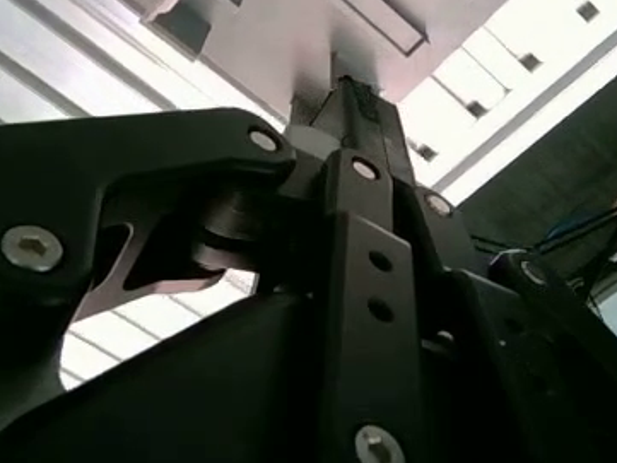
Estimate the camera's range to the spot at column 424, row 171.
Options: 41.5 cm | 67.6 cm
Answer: 41.5 cm
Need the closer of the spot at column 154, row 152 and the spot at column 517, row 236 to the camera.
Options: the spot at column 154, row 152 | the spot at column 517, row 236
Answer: the spot at column 154, row 152
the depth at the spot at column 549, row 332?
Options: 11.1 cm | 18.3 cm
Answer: 11.1 cm
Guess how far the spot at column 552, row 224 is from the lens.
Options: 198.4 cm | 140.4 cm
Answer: 140.4 cm
